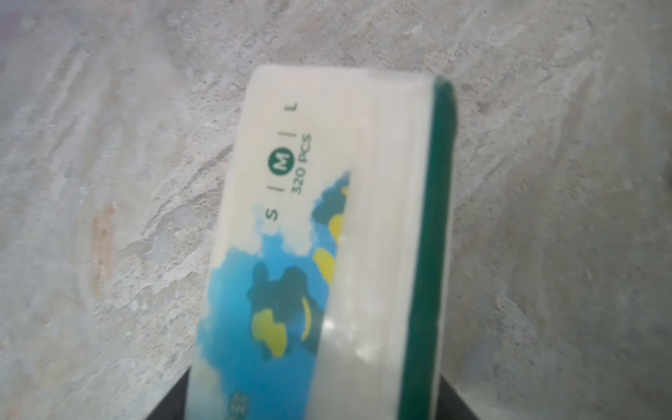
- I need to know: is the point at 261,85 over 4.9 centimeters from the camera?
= Yes.
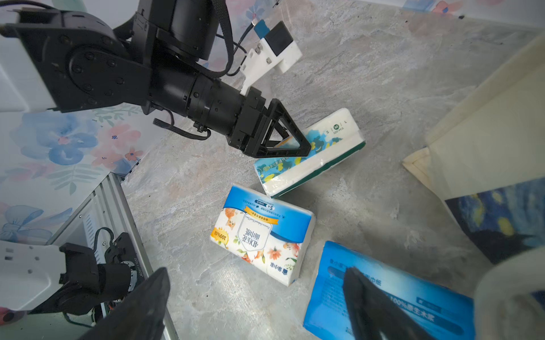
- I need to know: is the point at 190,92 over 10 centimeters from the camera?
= Yes.
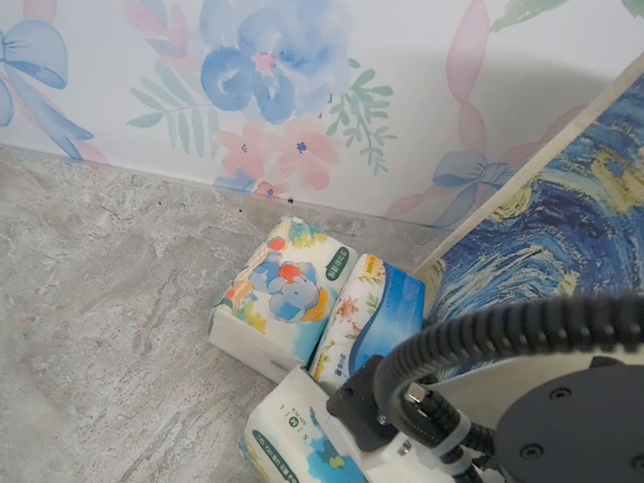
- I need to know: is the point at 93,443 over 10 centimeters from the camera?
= Yes.
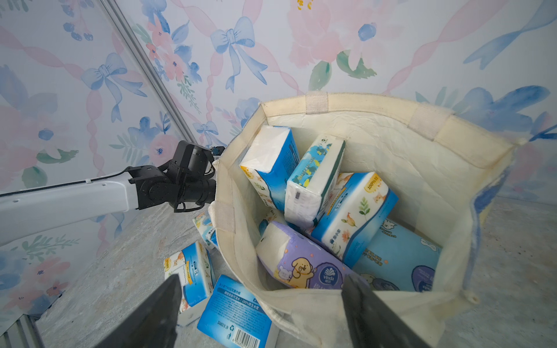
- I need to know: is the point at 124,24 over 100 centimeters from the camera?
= No.
